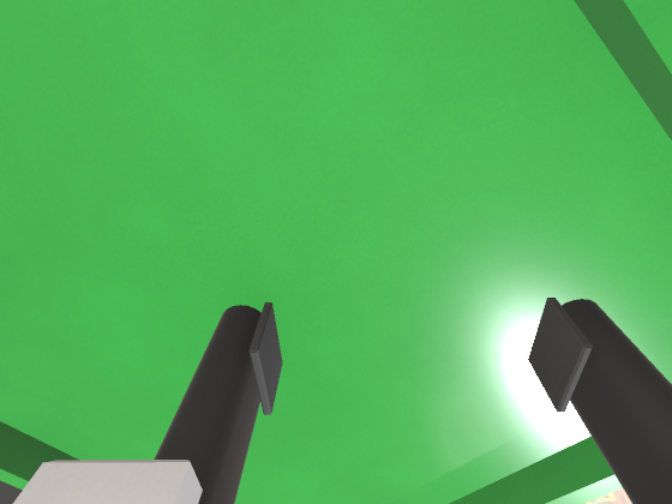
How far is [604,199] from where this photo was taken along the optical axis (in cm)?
8.1

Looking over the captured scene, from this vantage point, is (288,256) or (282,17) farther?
(288,256)

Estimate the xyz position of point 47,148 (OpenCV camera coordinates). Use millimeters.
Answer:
(-67, -24, 87)

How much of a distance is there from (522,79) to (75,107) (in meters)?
0.09

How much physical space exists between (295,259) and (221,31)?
52 millimetres

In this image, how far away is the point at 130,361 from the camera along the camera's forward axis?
117 millimetres

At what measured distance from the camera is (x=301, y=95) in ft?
0.25

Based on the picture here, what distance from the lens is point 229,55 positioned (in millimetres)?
74

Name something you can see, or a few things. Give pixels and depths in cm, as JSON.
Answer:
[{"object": "tray", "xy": [342, 214], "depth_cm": 8.8}]

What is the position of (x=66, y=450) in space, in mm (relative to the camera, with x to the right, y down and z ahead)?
(-104, 77, 143)

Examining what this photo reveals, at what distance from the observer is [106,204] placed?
0.09m

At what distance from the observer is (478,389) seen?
0.362 ft

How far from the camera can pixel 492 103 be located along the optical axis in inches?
2.91

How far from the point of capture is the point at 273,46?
0.07 m

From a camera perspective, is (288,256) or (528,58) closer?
(528,58)

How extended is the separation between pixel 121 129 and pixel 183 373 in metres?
0.07
